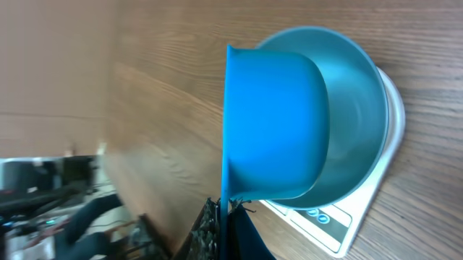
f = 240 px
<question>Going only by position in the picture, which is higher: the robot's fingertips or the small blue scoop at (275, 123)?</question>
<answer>The small blue scoop at (275, 123).</answer>
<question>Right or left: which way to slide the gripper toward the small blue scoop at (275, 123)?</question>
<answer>Right.</answer>
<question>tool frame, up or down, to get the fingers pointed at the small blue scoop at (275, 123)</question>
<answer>Up.</answer>
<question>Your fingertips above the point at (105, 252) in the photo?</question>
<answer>Yes.</answer>
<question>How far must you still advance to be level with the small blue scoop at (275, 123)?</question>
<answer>Approximately 0.011 m.</answer>
